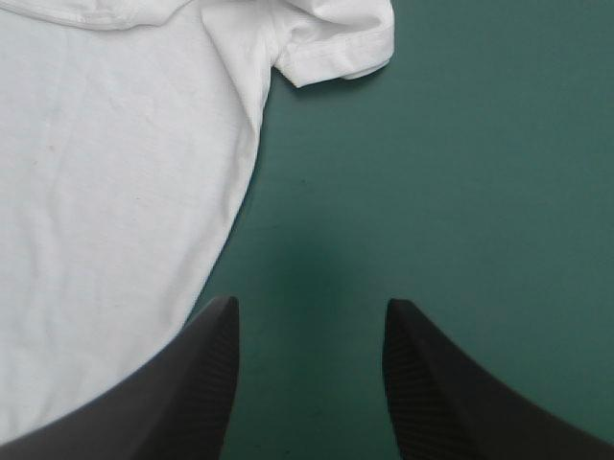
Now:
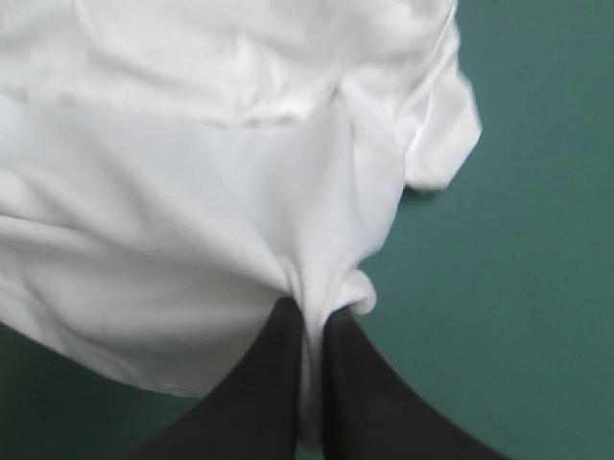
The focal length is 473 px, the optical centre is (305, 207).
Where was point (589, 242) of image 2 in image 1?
[565, 174]
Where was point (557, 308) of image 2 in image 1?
[521, 257]
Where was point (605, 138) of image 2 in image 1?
[595, 33]
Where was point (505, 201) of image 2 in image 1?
[460, 133]
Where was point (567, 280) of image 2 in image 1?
[535, 223]
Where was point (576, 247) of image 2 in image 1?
[548, 182]
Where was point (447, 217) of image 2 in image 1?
[388, 161]
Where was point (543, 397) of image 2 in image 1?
[501, 359]
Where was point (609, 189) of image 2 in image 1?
[596, 102]
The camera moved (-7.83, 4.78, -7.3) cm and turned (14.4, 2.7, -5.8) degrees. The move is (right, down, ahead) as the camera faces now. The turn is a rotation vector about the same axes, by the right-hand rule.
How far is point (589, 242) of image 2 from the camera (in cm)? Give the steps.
In image 1: (565, 174)
Lens distortion: small
Corrected for the turn = (565, 174) rotated by (-14.4, -2.7, 5.8) degrees = (538, 319)
Shift in y = 319 - 242 = 77 px
Pixels from centre = 319 - 207 = 112 px
Depth = (focal length · move down - pixels from centre · move ahead) / shift = (473 · 4.78 - 112 · (-7.3)) / 77 = (2260.94 - (-817.6)) / 77 = 3078.54 / 77 = 40.0 cm
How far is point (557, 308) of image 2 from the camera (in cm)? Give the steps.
In image 1: (521, 257)
Lens distortion: small
Corrected for the turn = (521, 257) rotated by (-14.4, -2.7, 5.8) degrees = (495, 403)
Shift in y = 403 - 308 = 95 px
Pixels from centre = 403 - 207 = 196 px
Depth = (focal length · move down - pixels from centre · move ahead) / shift = (473 · 4.78 - 196 · (-7.3)) / 95 = (2260.94 - (-1430.8)) / 95 = 3691.74 / 95 = 38.9 cm
